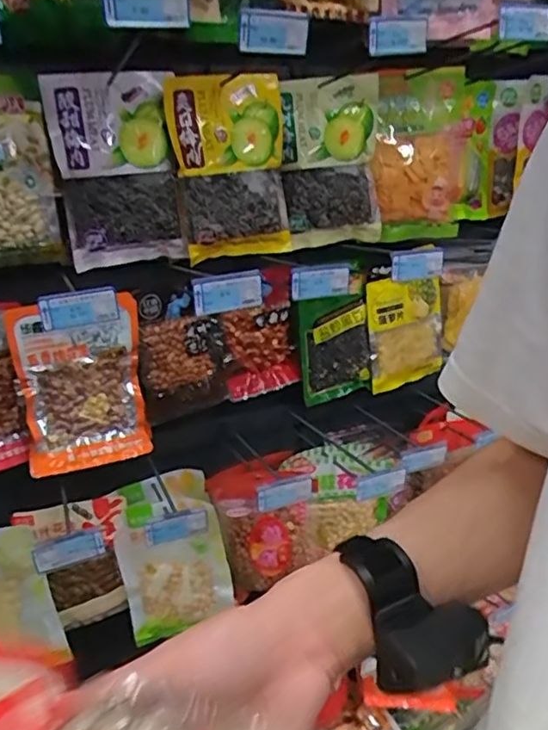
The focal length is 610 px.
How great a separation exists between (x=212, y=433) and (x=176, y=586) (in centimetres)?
29.3

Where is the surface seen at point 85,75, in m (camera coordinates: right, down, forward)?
(-0.262, -0.402, 0.851)

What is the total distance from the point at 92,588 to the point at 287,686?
2.456 ft

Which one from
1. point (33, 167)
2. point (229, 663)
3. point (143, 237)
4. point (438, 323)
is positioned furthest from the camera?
point (438, 323)

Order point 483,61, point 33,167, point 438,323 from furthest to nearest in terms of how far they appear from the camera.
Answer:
1. point 438,323
2. point 483,61
3. point 33,167

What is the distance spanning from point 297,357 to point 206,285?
453mm

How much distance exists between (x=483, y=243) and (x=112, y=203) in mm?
752

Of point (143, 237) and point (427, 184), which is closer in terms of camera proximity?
point (143, 237)

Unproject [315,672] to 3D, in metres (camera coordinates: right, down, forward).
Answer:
(0.022, 0.166, 0.333)

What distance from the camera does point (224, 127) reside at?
3.005 feet

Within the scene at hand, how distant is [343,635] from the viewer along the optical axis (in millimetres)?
346

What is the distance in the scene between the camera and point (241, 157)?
3.103 ft

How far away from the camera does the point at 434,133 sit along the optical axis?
1065mm

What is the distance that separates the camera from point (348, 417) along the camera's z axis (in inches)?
51.38

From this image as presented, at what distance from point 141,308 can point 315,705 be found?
0.701 m

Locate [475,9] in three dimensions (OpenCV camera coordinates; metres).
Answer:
(0.323, -0.570, 0.974)

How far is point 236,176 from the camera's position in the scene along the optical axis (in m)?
0.952

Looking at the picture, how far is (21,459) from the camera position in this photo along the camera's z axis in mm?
949

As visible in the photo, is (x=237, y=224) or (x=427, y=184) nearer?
(x=237, y=224)

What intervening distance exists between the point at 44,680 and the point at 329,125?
926 mm

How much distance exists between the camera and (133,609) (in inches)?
39.26

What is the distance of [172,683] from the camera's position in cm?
30.5

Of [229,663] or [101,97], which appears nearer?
[229,663]
